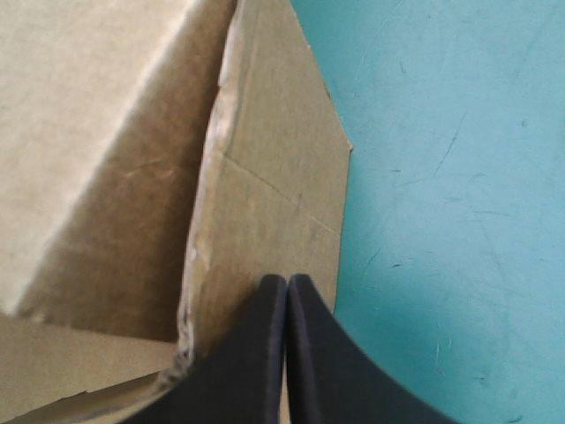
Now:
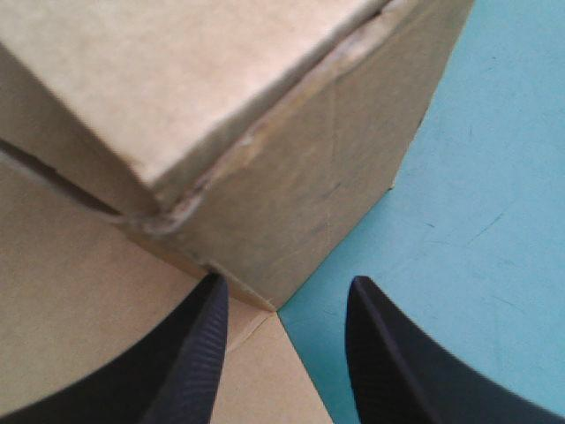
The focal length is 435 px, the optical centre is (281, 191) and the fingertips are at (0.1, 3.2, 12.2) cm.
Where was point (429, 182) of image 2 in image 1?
[381, 132]
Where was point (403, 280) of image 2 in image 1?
[390, 229]
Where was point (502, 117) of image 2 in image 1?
[426, 42]
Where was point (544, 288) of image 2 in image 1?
[518, 185]
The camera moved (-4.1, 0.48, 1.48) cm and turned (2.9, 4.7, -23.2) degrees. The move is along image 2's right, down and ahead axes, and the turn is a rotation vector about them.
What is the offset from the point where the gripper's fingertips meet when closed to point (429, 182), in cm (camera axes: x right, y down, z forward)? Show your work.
Match in image 1: (381, 132)
Lens distortion: small
Without the rotation = (381, 132) rotated by (-2.9, -4.7, 23.2) degrees = (355, 191)
Shift in x = 355 - 429 = -74 px
Pixels from centre = 355 - 281 = 74 px
Depth = (focal length * move right - pixels from centre * move ahead) / shift = (435 * (-4.1) - 74 * 1.48) / (-74) = (-1783.5 - 109.52) / (-74) = -1893.02 / (-74) = 25.6 cm
Right of the camera = (x - centre x) * depth / focal length = (429 - 281) * 25.6 / 435 = 8.7 cm
Down from the camera = (y - centre y) * depth / focal length = (182 - 191) * 25.6 / 435 = -0.5 cm
Offset = (right, down, depth) - fingertips = (8.7, -0.5, 25.6) - (0.1, 3.2, 12.2) = (8.6, -3.7, 13.4) cm
Is that point where the fingertips would close? no
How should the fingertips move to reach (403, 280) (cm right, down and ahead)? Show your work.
Match in image 1: (390, 229)
Lens distortion: small
Without the rotation = (390, 229) rotated by (-2.9, -4.7, 23.2) degrees = (327, 283)
Shift in x = 327 - 403 = -76 px
Pixels from centre = 327 - 281 = 46 px
Depth = (focal length * move right - pixels from centre * move ahead) / shift = (435 * (-4.1) - 46 * 1.48) / (-76) = (-1783.5 - 68.08) / (-76) = -1851.58 / (-76) = 24.4 cm
Right of the camera = (x - centre x) * depth / focal length = (403 - 281) * 24.4 / 435 = 6.8 cm
Down from the camera = (y - centre y) * depth / focal length = (280 - 191) * 24.4 / 435 = 5.0 cm
Offset = (right, down, depth) - fingertips = (6.8, 5.0, 24.4) - (0.1, 3.2, 12.2) = (6.7, 1.8, 12.2) cm
Is that point where the fingertips would close? no
